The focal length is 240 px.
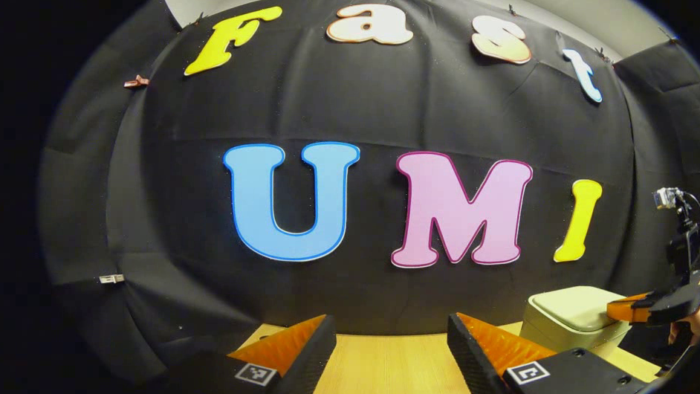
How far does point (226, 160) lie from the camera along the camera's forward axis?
20.82 inches

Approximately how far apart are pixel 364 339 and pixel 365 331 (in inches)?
2.26

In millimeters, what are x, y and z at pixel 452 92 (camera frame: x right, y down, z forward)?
(236, -292, 484)

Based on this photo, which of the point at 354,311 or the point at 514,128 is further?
the point at 354,311

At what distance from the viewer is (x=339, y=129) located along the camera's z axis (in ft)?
1.679

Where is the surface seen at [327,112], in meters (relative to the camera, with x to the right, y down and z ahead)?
(-0.057, -0.219, 0.514)

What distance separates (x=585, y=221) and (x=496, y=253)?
333 millimetres

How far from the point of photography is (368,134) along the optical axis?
507mm

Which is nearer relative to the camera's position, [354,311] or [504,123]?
[504,123]

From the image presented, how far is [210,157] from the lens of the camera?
0.535 metres

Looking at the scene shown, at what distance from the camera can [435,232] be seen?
1.720 feet

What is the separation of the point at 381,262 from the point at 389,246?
0.173 ft

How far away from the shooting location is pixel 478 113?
478mm

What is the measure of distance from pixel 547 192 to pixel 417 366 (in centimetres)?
62.4

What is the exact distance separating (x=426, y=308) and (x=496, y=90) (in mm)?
697

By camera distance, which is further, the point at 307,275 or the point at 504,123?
the point at 307,275

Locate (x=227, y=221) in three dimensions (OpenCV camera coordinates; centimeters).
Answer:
(-30.9, 6.2, 53.6)

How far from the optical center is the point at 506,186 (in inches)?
18.61

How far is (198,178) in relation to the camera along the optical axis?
53.9cm

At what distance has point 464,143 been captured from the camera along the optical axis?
48.6 cm

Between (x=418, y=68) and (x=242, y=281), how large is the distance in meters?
0.777
